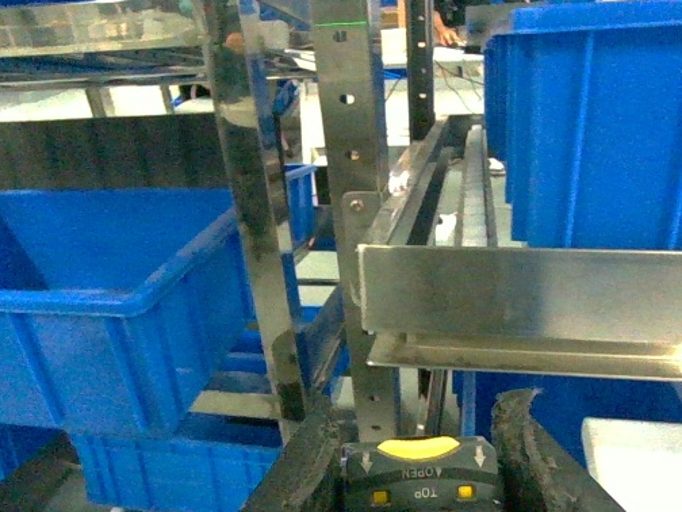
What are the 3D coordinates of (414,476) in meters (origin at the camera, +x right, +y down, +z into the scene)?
(0.012, 0.035, 0.085)

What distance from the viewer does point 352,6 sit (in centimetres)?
45.7

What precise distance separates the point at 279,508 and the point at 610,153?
374 mm

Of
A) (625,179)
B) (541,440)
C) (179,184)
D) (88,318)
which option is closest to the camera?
(541,440)

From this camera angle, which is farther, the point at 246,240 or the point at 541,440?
the point at 246,240

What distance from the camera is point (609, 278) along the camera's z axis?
0.374 meters

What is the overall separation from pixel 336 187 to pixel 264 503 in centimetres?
46.7

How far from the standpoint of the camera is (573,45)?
0.349m

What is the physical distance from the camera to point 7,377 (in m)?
0.549

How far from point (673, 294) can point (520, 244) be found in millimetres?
113

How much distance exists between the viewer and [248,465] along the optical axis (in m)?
0.877

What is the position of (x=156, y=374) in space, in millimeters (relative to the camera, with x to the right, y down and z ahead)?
(-181, 117, 534)

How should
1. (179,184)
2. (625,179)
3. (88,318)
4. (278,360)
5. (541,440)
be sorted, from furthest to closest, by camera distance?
(179,184) → (278,360) → (88,318) → (625,179) → (541,440)

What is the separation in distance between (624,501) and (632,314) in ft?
0.450

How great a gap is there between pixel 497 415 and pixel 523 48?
1.084ft

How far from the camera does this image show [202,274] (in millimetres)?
597

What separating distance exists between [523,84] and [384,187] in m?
0.186

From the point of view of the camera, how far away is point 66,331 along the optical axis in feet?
1.660

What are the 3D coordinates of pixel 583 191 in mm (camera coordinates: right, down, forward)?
(174, -46, 385)

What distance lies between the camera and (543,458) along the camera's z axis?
74mm

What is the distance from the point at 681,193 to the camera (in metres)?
0.365

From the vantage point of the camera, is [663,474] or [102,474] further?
[102,474]

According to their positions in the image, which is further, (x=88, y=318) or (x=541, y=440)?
(x=88, y=318)
